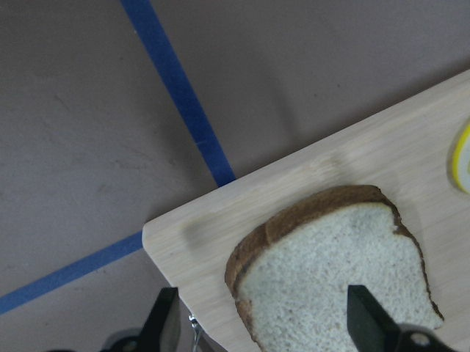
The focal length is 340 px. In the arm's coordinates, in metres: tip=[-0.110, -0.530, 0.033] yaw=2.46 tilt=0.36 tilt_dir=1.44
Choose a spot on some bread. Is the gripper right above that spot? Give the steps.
Bread: pixel (343, 237)
Where the gripper would land: (256, 284)
Gap right in the picture ≈ 0.043 m
Gap up in the picture ≈ 0.022 m
Picture right, in the arm's axes = (cos(yaw), sin(yaw)) = (cos(2.46), sin(2.46)) = (-0.777, 0.630)
Picture up, in the arm's axes = (-sin(yaw), cos(yaw)) = (-0.630, -0.777)
Move = gap right × picture right + gap up × picture up = 0.043 × (-0.777, 0.630) + 0.022 × (-0.630, -0.777) = (-0.047, 0.010) m
Target = tip + move = (-0.110, -0.530) + (-0.047, 0.010) = (-0.157, -0.520) m
Length of the move = √((-0.047)² + 0.010²) = 0.048 m
Lined up (within 0.02 m)? 0.048 ≥ 0.02, so no
